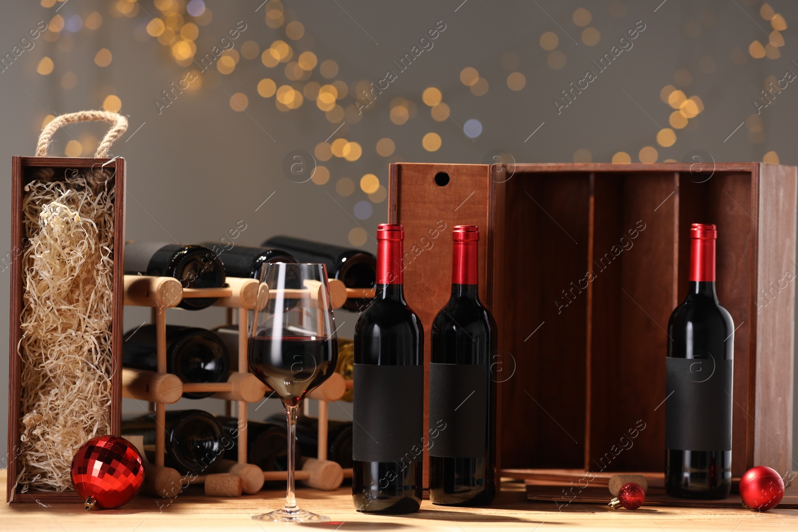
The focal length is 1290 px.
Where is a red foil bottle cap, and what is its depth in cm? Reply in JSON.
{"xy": [389, 254], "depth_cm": 133.1}
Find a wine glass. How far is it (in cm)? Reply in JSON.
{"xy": [293, 353], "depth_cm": 125.2}
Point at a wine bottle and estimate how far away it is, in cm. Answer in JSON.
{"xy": [388, 393], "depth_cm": 132.3}
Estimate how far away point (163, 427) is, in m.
1.461
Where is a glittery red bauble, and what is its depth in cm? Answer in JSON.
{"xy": [107, 471], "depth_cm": 132.3}
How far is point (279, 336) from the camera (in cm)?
125.3
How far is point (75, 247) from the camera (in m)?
1.399
